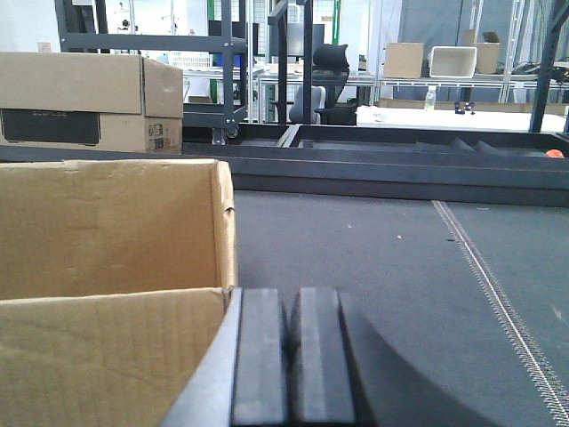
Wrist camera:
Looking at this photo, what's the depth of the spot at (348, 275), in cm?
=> 66 cm.
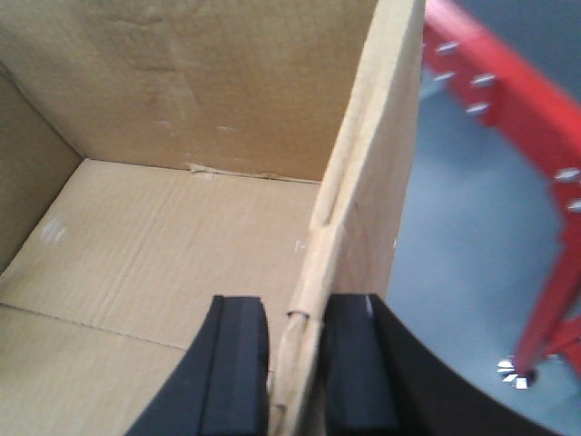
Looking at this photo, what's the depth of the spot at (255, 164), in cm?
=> 35 cm.
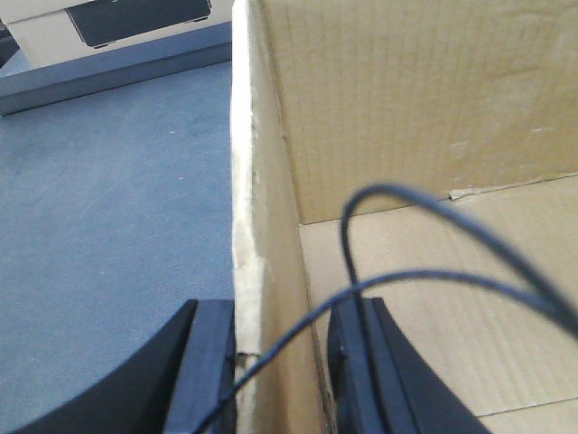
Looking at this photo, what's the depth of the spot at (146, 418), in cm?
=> 7 cm.
